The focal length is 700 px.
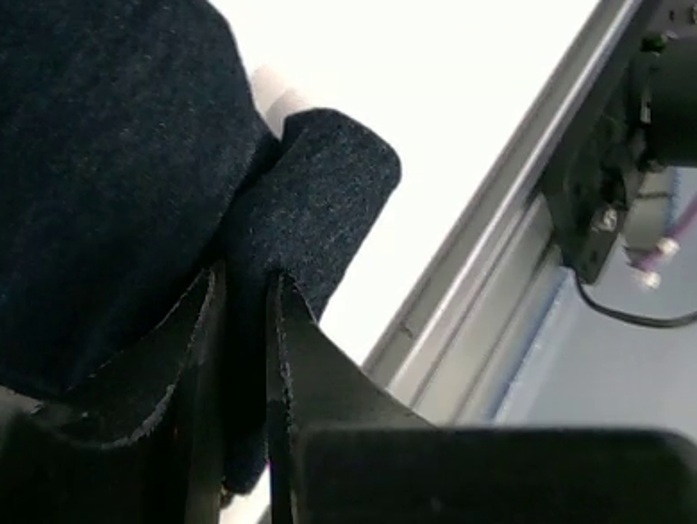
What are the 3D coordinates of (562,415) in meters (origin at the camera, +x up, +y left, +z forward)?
(-0.070, -0.098, 0.341)

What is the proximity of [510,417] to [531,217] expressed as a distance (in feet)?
0.267

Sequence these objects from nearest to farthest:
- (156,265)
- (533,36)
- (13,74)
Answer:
(13,74)
(156,265)
(533,36)

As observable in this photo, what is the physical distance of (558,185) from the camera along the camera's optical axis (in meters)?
0.298

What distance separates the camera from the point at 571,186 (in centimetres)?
30.1

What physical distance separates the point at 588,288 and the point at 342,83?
0.675 feet

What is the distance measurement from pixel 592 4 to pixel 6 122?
286 mm

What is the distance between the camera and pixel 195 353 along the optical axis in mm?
98

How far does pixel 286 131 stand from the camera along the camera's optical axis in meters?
0.159

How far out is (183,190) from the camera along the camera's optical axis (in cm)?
13.9

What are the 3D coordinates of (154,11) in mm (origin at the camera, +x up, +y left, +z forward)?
(49, 38, 131)

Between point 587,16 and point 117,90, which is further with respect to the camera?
point 587,16

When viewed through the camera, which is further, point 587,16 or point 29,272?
point 587,16

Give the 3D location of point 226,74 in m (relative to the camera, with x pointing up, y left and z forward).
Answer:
(0.040, 0.026, 0.144)

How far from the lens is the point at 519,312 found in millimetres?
299

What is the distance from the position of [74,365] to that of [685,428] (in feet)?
1.700

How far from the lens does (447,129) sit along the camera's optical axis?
0.790 ft

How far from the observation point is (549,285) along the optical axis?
319mm

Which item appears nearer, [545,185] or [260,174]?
[260,174]

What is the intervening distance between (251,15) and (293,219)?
2.15 inches

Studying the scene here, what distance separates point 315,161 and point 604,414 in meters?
0.296

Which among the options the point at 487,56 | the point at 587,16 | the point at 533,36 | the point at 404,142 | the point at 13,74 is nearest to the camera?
the point at 13,74

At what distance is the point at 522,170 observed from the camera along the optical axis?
0.287 m
